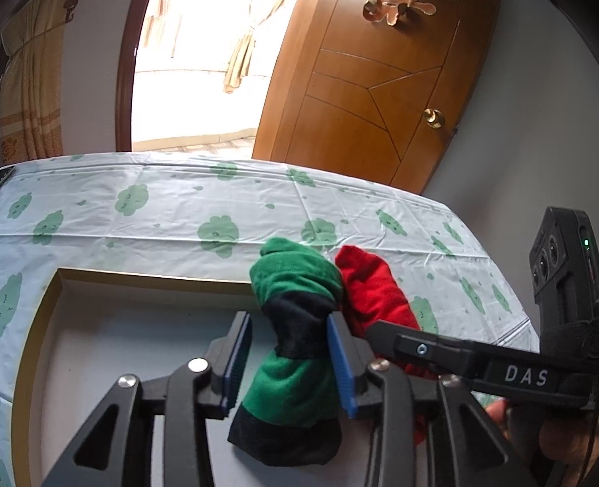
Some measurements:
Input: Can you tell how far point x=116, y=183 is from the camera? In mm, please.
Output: 269 millimetres
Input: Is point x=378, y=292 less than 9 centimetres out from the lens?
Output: No
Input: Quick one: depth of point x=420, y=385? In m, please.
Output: 0.072 metres
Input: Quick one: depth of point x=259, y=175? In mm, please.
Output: 389 millimetres
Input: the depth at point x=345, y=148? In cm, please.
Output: 99.0 centimetres
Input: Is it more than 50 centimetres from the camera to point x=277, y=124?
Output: Yes
